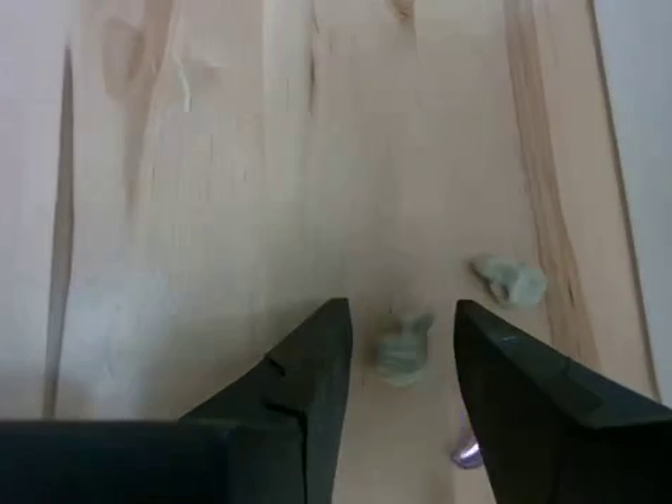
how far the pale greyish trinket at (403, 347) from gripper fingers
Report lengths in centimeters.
0.6 cm
